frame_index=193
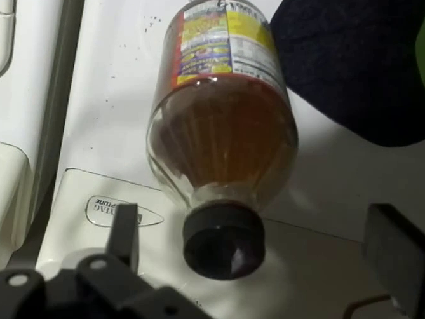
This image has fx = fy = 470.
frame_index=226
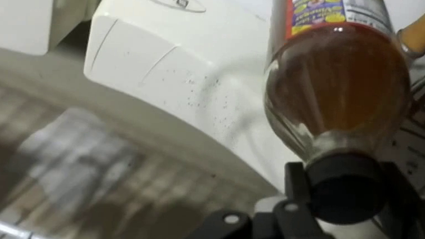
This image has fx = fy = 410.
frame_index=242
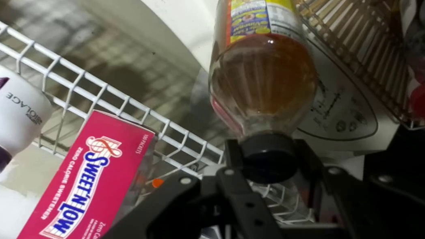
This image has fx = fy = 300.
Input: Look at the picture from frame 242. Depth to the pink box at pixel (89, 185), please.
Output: around 25.6 cm
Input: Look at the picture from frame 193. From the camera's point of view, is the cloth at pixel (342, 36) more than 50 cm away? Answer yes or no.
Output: no
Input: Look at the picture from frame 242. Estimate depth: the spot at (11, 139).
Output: around 28.3 cm
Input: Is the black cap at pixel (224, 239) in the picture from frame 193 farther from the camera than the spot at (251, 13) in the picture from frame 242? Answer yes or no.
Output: no
